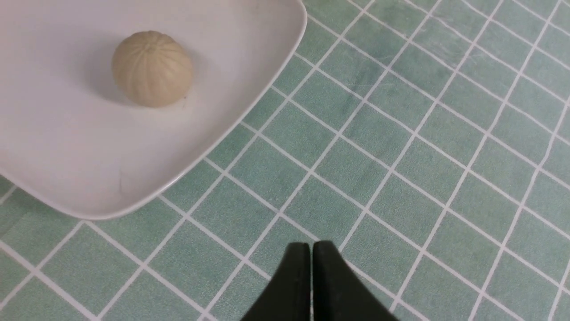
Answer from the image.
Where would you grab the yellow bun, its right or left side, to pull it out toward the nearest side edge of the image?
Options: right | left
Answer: left
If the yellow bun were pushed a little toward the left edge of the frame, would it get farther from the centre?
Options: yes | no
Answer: yes
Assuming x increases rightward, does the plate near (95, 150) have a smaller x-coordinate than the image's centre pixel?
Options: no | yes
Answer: yes
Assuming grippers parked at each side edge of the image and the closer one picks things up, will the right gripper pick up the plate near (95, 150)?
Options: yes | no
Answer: no
